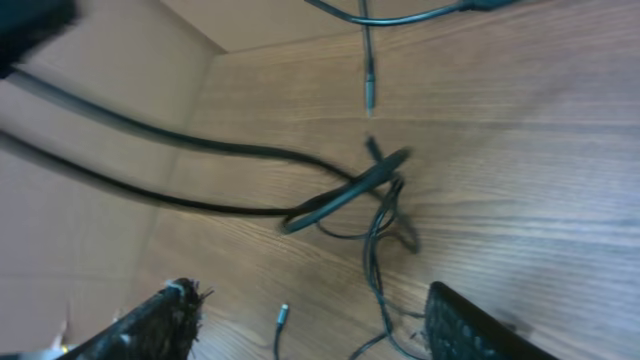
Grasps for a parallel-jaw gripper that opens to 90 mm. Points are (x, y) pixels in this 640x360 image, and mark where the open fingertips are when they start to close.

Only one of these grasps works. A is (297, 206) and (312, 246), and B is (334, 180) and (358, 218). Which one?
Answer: B

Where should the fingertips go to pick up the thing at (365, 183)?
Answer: [[338, 185], [353, 214]]

